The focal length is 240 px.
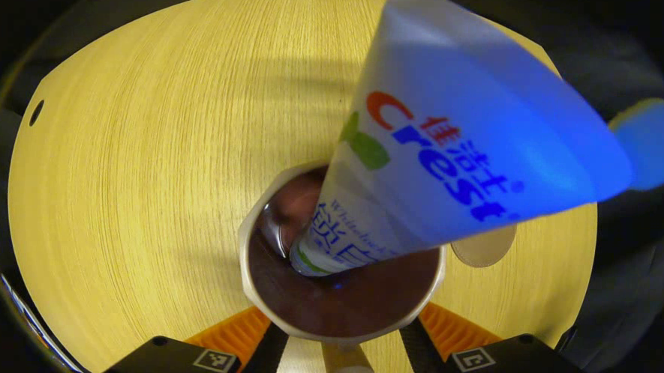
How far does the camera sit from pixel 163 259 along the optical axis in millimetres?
202

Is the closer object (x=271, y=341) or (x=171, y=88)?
(x=271, y=341)

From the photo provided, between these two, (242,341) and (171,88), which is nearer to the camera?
(242,341)

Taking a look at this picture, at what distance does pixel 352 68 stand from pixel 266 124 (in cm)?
12.7

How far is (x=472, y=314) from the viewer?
0.775ft

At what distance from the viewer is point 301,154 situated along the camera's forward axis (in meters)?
0.24

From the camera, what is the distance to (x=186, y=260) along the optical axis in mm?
208

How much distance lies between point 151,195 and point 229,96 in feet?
0.49

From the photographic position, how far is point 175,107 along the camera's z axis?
22.1 cm

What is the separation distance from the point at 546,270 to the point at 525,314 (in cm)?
9.9

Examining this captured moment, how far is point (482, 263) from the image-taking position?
25.0 cm

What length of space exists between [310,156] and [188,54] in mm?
241

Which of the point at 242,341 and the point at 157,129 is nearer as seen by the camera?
the point at 242,341

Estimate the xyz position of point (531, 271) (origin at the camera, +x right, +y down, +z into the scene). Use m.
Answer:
(0.314, 0.146, 0.257)

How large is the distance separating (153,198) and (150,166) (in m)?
0.04

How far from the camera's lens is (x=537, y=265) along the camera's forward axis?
0.861 ft

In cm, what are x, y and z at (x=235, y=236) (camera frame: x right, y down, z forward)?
(-9.7, 5.4, 22.0)

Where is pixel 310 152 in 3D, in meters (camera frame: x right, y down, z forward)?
(-0.022, -0.039, 0.238)

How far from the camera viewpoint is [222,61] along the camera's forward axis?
235 mm

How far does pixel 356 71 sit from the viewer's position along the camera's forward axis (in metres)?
0.26

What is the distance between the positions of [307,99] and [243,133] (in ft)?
0.26
